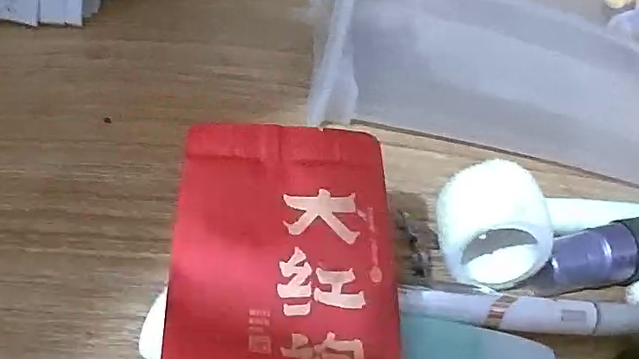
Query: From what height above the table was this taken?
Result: The camera is at 12.8 cm.
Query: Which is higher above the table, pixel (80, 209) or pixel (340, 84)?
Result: Pixel (340, 84) is higher.
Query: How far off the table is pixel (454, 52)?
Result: It's 4.6 cm up.
